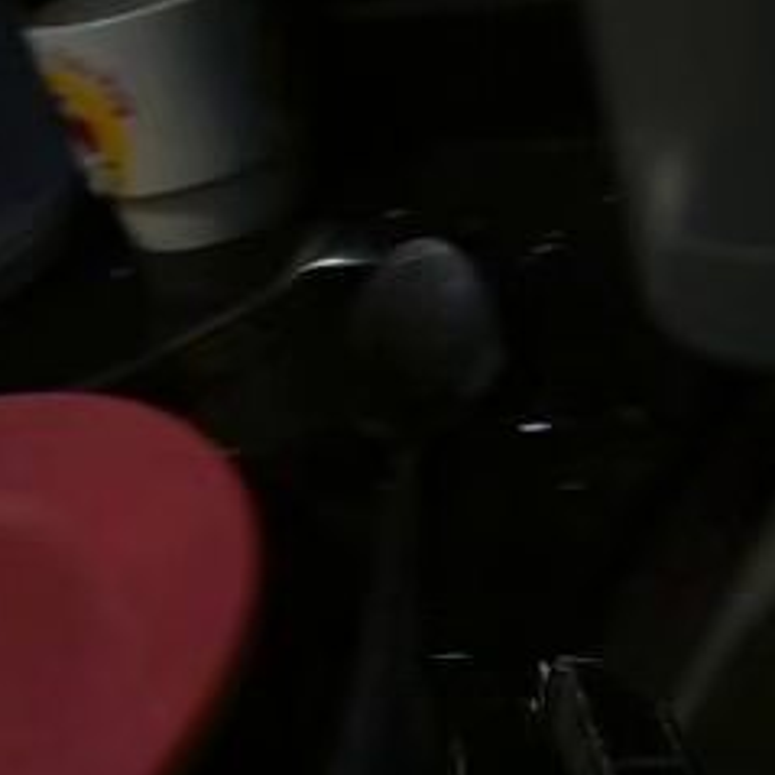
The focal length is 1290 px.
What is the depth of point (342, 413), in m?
0.32
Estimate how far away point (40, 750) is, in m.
0.23
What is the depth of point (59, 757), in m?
0.23
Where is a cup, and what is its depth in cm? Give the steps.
Location: (157, 56)
Edges: (72, 131), (277, 80)
Apparent size = √((277 − 72)² + (131 − 80)²) = 211 px
Actual size ≈ 7.0 cm
Distance from the camera = focal length × actual size ÷ apparent size = 1290 × 7.0 ÷ 211 = 42.8 cm
